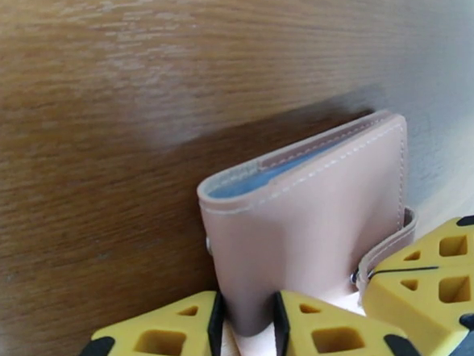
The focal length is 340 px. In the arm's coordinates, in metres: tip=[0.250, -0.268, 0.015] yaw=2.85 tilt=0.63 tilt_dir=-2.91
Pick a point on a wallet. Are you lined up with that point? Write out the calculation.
Wallet: at (303, 218)
Going straight down, the gripper lands at: (260, 297)
Offset right in the image ≈ 0.006 m
Offset up in the image ≈ 0.028 m
Image right, in the arm's axes = (cos(yaw), sin(yaw)) = (cos(2.85), sin(2.85)) = (-0.958, 0.287)
Image up, in the arm's axes = (-sin(yaw), cos(yaw)) = (-0.287, -0.958)
Move = offset right * image right + offset up * image up = 0.006 * (-0.958, 0.287) + 0.028 * (-0.287, -0.958) = (-0.014, -0.025) m
Target = tip + move = (0.250, -0.268) + (-0.014, -0.025) = (0.236, -0.293) m
Distance to move = sqrt((-0.014)^2 + (-0.025)^2) = 0.029 m
Lined up (within 0.02 m)? 0.029 >= 0.02, so no
